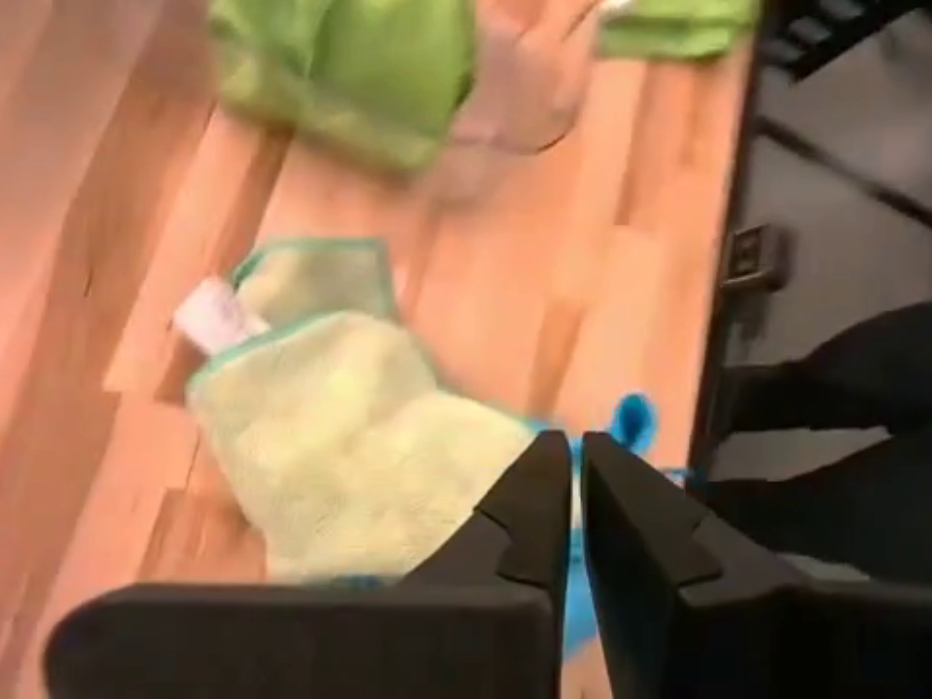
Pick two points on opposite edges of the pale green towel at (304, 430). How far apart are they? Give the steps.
Real size ~ 12.4 cm
Endpoints: (231, 491), (417, 338)
Apparent size = sqrt((417 - 231)**2 + (491 - 338)**2) = 241 px
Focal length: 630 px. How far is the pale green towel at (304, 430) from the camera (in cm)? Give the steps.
Distance from the camera = focal length * real size / apparent size = 630 * 12.4 / 241 = 32.4 cm
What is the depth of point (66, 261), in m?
0.323
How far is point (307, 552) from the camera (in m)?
0.286
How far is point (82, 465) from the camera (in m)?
0.313
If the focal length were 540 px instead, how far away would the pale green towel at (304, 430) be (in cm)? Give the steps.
Distance from the camera = focal length * real size / apparent size = 540 * 12.4 / 241 = 27.8 cm
